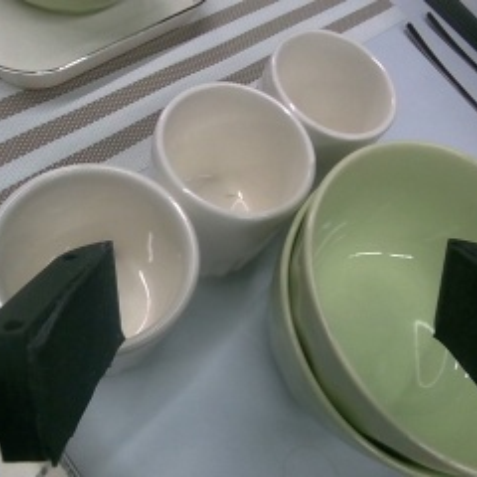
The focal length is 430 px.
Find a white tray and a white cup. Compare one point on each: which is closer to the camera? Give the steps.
White tray: pixel (38, 44), depth ≈ 23.3 cm
White cup: pixel (231, 150), depth ≈ 20.5 cm
Comparison: 20.5 < 23.3
Closer to the camera: white cup
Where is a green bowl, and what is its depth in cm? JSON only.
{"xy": [410, 193], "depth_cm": 19.0}
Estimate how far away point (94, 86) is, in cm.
23.6
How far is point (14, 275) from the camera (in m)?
0.133
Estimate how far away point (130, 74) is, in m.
0.246
